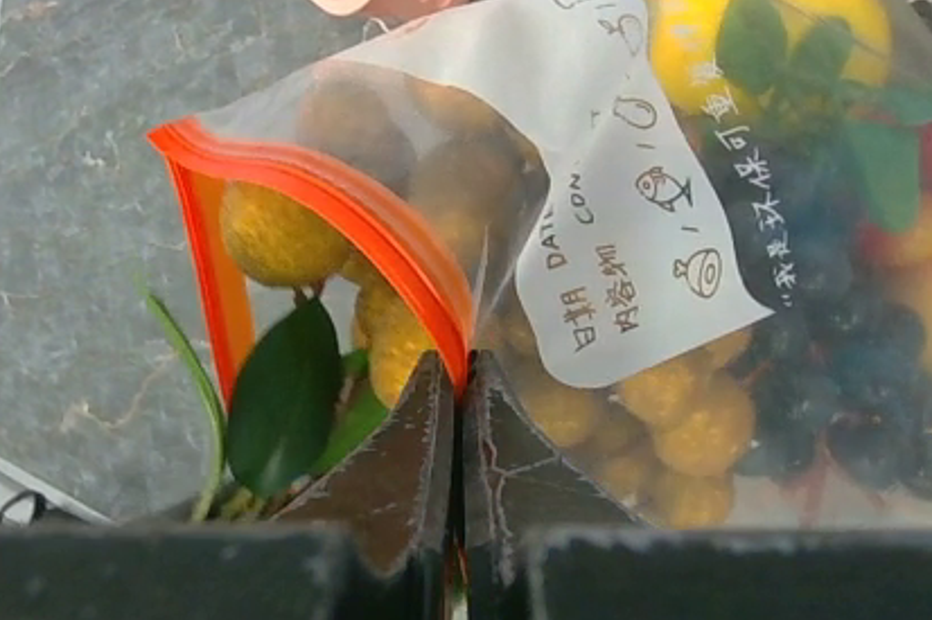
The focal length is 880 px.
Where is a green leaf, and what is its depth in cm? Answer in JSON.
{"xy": [287, 384], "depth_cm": 19.5}
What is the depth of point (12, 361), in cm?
62.6
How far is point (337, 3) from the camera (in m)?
0.352
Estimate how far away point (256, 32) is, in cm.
49.3
